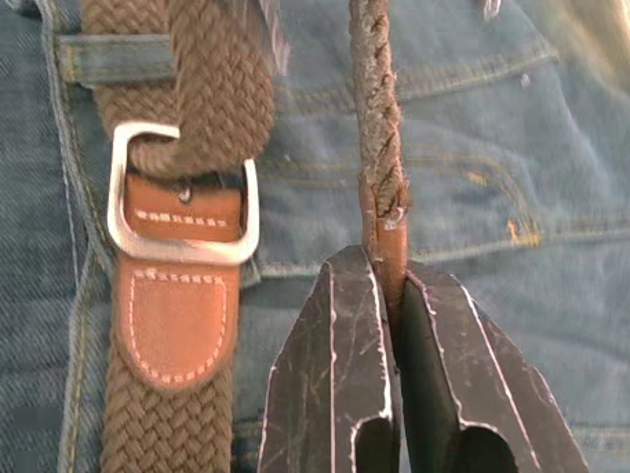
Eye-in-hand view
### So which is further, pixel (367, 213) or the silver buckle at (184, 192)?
The silver buckle at (184, 192)

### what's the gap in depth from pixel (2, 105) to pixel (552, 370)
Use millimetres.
48 millimeters

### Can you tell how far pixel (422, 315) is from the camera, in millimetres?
77 millimeters

